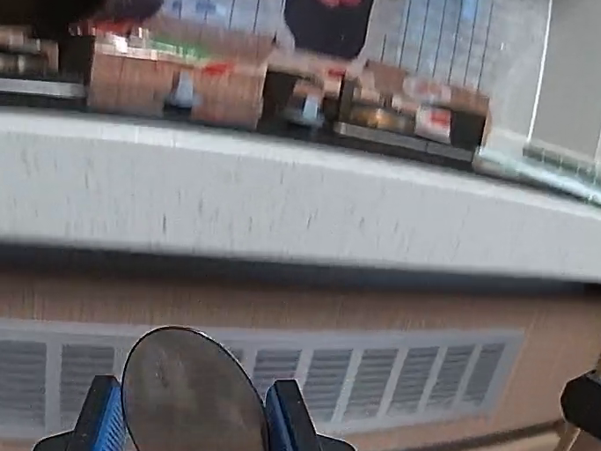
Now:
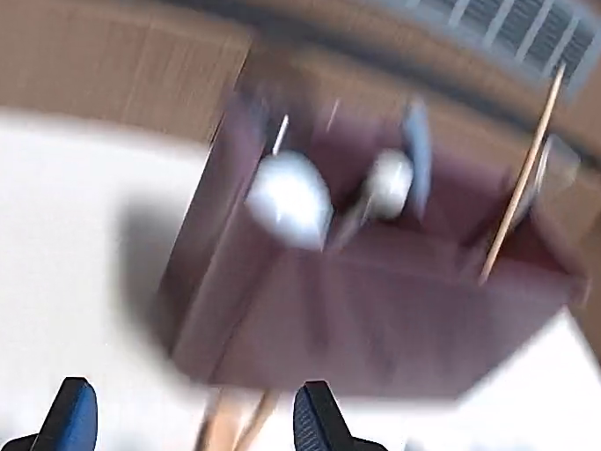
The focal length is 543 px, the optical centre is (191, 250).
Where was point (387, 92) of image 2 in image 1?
out of view
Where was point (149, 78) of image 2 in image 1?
out of view
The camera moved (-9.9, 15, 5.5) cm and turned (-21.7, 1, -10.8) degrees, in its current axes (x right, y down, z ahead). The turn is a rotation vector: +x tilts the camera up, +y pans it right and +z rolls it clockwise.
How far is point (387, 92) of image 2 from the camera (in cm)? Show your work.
Same point in image 1: out of view, so can't triangulate
Depth by eye ~ 35.8 cm
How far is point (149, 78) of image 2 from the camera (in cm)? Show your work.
Same point in image 1: out of view, so can't triangulate
Depth by eye ~ 32.9 cm
